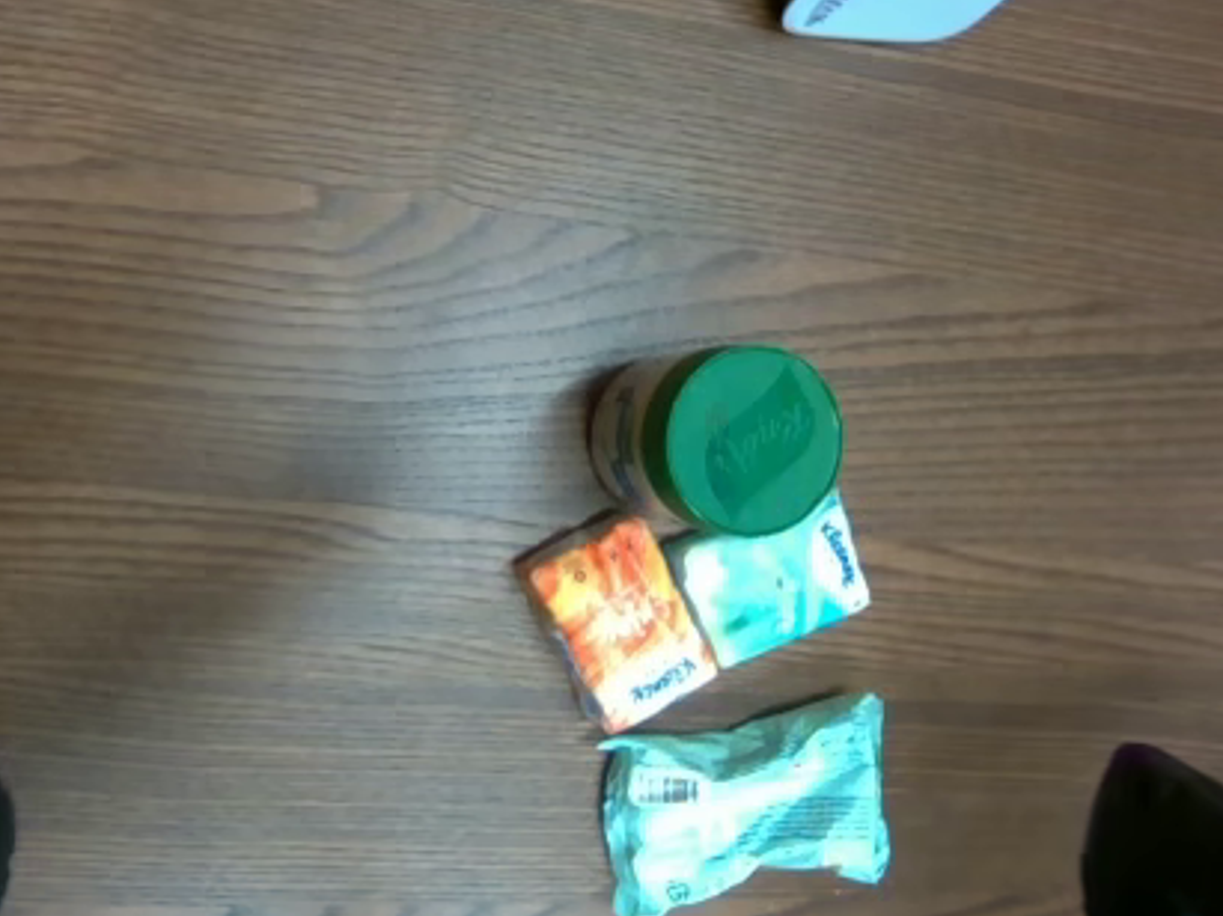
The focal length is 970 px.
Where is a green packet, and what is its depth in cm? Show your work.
Pixel: (751, 798)
Edge pixels: (604, 833), (880, 785)
Apparent span = √((880 - 604)² + (833 - 785)²) = 280 px
Real span ≈ 11.6 cm
Distance = focal length × real span / apparent span = 970 × 11.6 / 280 = 40.2 cm
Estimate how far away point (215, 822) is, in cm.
37.8
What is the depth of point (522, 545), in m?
0.398
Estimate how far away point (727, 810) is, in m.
0.390
